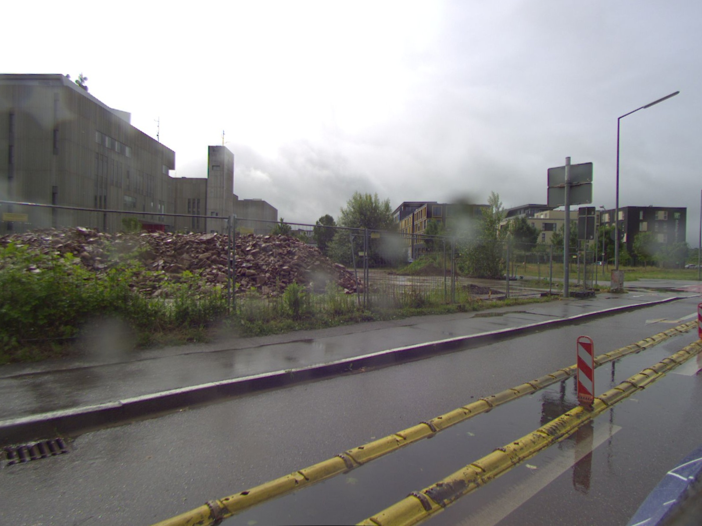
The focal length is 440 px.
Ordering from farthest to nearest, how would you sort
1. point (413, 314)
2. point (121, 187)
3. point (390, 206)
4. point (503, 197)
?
point (121, 187) → point (390, 206) → point (503, 197) → point (413, 314)

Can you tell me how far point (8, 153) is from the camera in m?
59.0

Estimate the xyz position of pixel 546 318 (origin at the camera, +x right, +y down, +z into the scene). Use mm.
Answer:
(4874, 1340, 11127)

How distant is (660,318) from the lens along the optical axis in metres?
12.3

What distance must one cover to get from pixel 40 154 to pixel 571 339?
234 ft

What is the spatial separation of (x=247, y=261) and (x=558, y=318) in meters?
10.4

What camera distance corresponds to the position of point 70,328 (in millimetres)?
6074

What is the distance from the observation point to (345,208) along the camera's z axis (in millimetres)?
51822

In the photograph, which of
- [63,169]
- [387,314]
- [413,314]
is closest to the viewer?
[387,314]

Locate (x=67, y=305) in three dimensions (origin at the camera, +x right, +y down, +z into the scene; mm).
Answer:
(-4173, 601, 6245)

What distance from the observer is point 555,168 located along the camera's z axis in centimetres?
1723

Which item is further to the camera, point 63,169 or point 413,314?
point 63,169

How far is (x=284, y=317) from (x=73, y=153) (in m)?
67.2

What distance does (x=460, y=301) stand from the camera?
1256cm

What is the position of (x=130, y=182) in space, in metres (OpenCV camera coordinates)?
(-40.24, -14.20, 77.65)

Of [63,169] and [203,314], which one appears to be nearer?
[203,314]

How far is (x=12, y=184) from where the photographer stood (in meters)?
58.8

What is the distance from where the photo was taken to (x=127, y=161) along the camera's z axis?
76423 millimetres

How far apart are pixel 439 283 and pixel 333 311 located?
4101 millimetres

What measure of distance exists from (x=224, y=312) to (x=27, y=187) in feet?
223

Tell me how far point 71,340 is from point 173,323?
1.46m

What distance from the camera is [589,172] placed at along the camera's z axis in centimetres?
1632

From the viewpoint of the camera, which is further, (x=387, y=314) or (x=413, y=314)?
(x=413, y=314)
